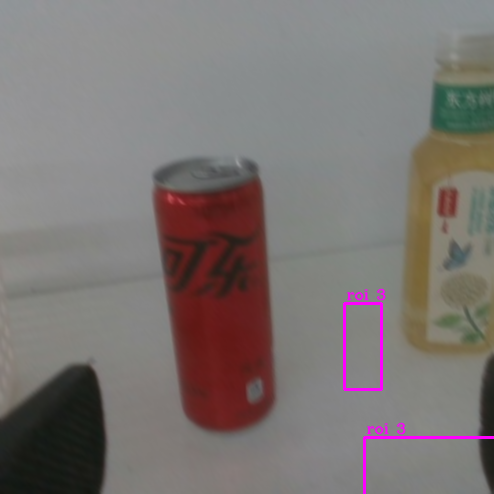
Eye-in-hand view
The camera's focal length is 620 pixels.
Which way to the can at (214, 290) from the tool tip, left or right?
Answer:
left
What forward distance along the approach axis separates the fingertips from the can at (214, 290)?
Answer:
approximately 0.177 m
